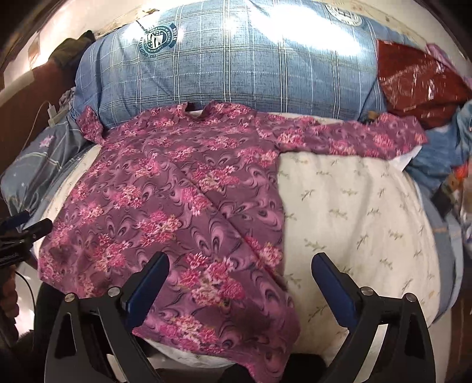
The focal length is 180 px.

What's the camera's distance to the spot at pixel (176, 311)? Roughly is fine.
16 centimeters
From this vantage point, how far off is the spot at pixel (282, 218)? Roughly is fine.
20 centimeters
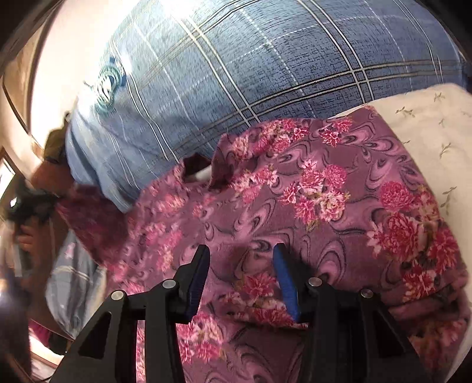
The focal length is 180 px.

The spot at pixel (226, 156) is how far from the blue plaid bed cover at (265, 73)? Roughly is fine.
12 centimeters
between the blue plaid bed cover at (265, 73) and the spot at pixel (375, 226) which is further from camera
the blue plaid bed cover at (265, 73)
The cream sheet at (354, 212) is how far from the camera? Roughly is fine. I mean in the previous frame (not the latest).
21 centimeters
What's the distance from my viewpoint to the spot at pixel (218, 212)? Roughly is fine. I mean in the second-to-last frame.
20 centimeters
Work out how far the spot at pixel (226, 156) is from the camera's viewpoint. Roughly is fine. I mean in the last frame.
24 centimeters
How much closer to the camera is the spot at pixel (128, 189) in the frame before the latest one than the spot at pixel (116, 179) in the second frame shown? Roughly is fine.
13 centimeters
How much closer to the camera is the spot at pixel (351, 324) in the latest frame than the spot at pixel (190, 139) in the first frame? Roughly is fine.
31 centimeters
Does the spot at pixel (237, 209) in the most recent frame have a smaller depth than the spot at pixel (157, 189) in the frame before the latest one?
yes
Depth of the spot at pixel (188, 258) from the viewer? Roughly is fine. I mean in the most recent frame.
18 centimeters
